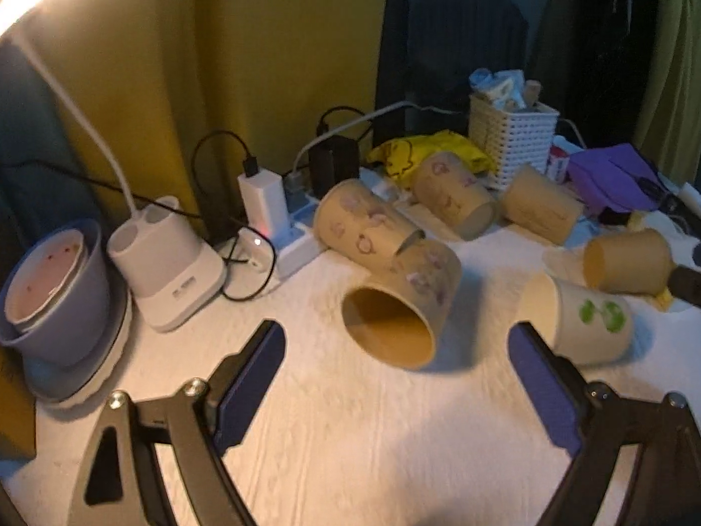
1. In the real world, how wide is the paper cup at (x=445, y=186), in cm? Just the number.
5.8
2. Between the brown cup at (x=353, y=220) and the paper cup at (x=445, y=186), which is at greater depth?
paper cup
